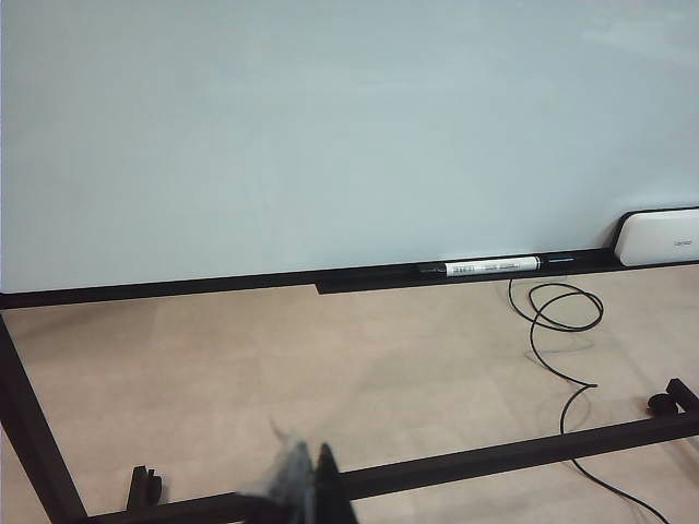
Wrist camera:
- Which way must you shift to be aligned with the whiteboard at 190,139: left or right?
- Left!
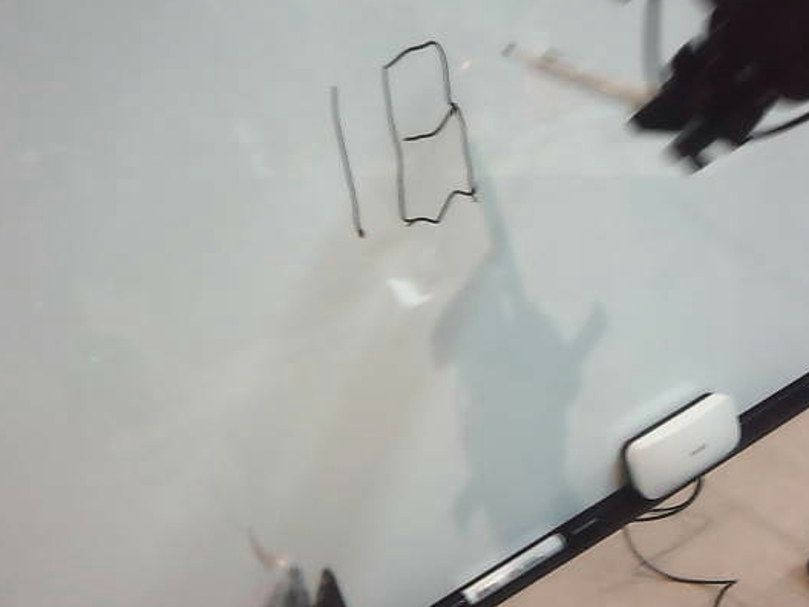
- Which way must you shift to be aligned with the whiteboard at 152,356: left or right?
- Left!
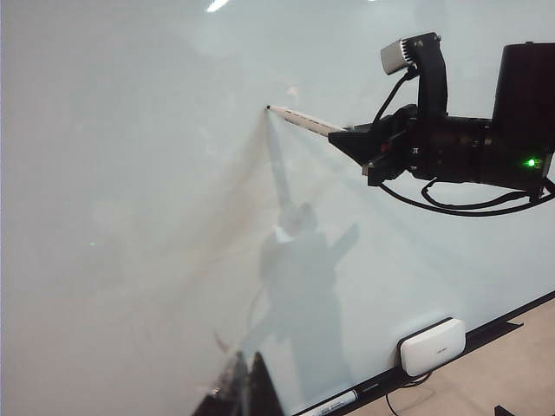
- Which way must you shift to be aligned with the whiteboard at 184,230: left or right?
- Left!
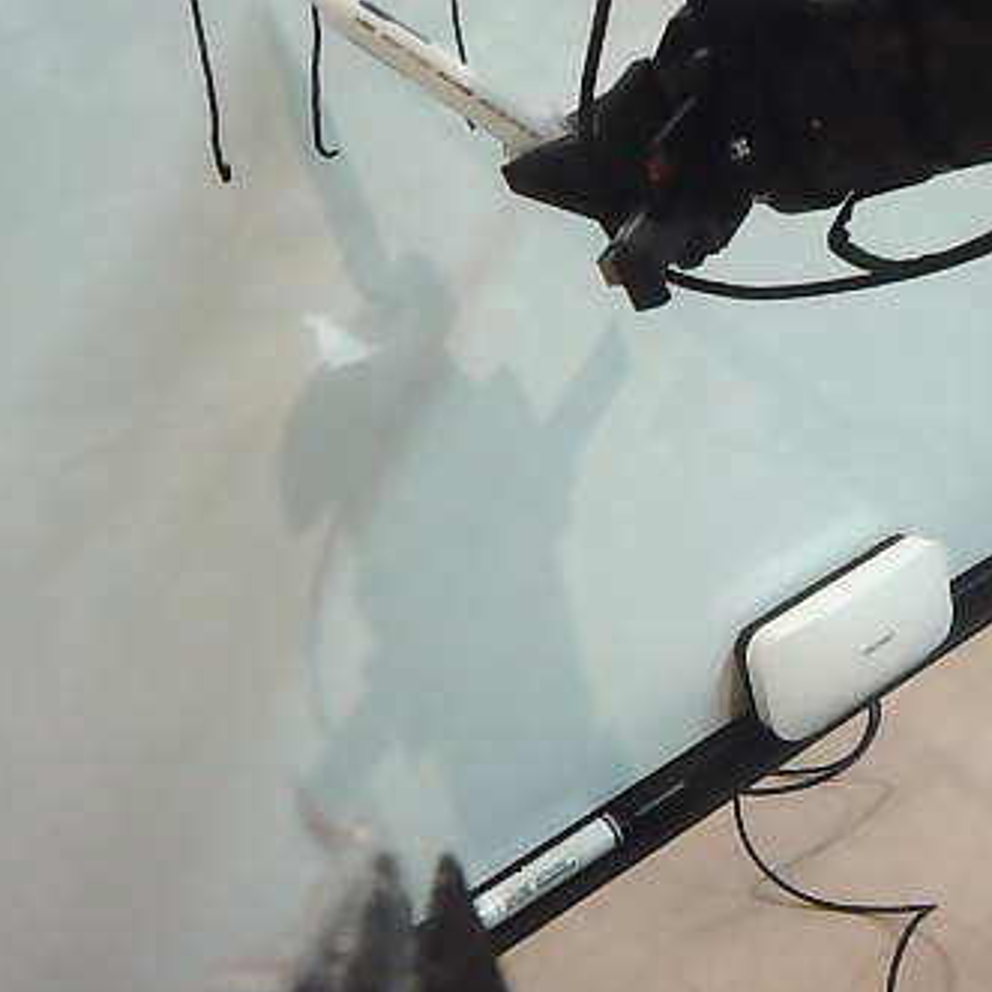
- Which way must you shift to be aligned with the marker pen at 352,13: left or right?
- Left!
